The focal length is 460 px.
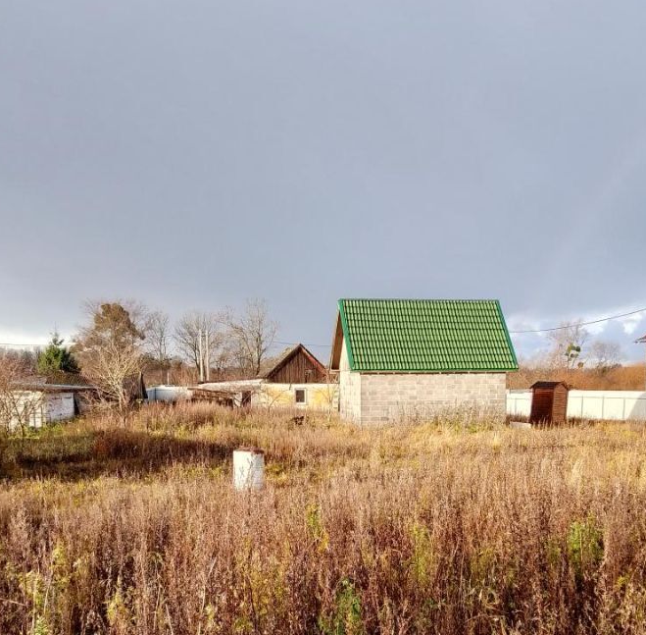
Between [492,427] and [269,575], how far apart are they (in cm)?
1506

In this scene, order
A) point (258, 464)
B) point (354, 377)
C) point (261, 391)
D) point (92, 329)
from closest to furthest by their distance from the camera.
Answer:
point (258, 464) < point (354, 377) < point (261, 391) < point (92, 329)

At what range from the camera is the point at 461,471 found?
268 inches

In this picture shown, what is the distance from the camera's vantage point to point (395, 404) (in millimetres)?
17257

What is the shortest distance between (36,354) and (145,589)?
66.3 meters

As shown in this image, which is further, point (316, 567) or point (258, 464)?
point (258, 464)

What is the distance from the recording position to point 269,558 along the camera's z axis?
3.18m

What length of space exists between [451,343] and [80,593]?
658 inches

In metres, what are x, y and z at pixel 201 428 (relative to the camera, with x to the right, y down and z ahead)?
(-4.18, 3.84, 15.70)

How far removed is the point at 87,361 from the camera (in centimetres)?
4169

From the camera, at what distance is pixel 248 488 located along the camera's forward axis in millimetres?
6049

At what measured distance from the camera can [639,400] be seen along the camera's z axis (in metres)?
21.3

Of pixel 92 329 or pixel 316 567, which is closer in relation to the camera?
pixel 316 567

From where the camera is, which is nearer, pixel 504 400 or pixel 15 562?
pixel 15 562

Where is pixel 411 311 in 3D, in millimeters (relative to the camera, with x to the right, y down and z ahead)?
(3719, -216, 19519)

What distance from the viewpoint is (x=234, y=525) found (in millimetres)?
3916

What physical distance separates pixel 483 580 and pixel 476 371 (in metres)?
15.5

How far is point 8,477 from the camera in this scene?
31.1 feet

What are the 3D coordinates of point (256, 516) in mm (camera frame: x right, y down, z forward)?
(-621, 1859, 4246)

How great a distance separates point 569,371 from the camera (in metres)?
43.3

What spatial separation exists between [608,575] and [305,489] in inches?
176

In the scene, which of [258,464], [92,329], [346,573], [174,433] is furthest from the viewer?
[92,329]

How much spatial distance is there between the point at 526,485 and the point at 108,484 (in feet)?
23.2
